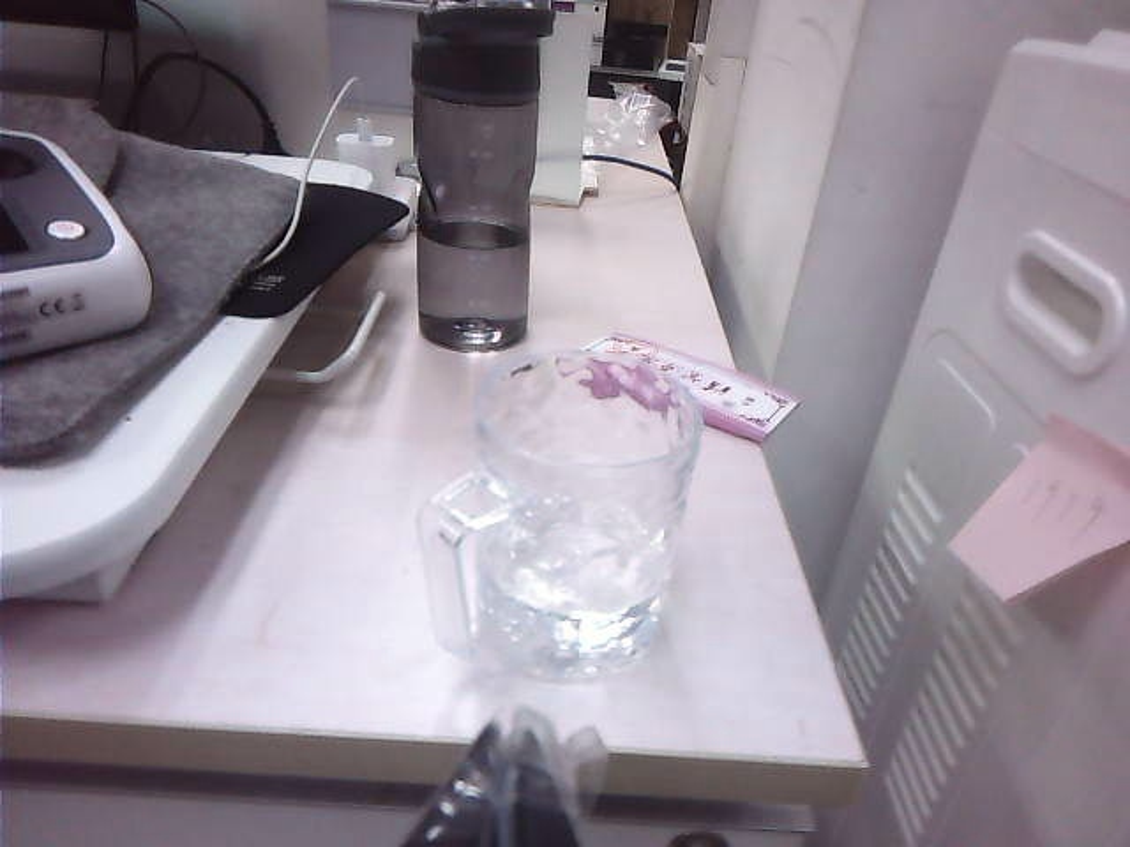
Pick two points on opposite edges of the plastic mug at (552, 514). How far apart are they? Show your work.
True size ≈ 12.3 cm
Opposite edges: (517, 673), (589, 349)
Apparent size = √((589 - 517)² + (673 - 349)²) = 332 px
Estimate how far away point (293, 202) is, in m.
0.477
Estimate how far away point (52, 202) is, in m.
0.342
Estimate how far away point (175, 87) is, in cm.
66.6
